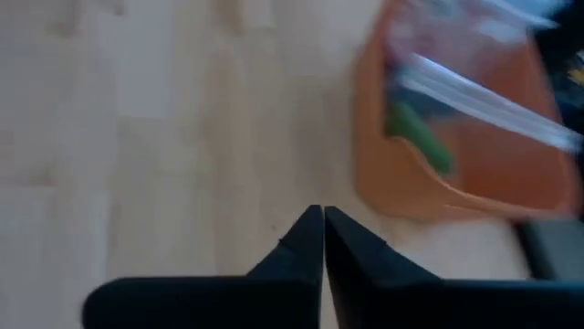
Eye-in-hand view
> What's the camera's distance to point 66,298, in millimeters? Tell me briefly.
Maybe 222mm.
> Order point 242,76 and point 431,213 by distance to the camera: which is closest? Tell me briefly.
Point 431,213.
> What's the as-the-crow-flies distance from point 322,237 to point 538,247, in millimeters? Answer in a sentence.
I get 457mm.
> What distance is there between point 431,213 and point 474,90, in millimeters? Tell me briefly.
roughly 127mm
